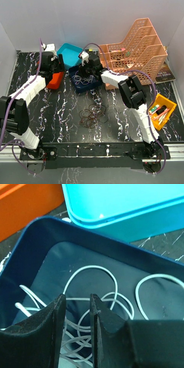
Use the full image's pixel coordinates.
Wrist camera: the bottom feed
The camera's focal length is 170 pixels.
Measure how far the dark blue tray at <12, 279> is from the gripper's fingertips.
1: 0.06 m
2: 0.09 m
1
